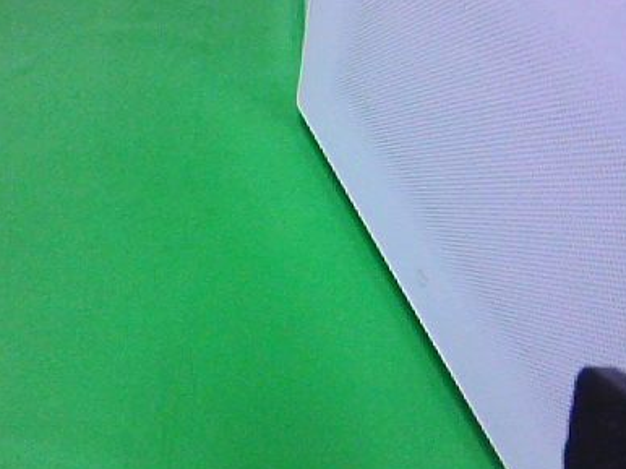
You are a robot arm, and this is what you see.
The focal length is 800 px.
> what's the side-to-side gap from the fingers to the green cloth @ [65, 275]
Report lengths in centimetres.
About 10.4cm left, I think.
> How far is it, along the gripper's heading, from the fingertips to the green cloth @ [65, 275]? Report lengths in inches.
Approx. 12.6in.
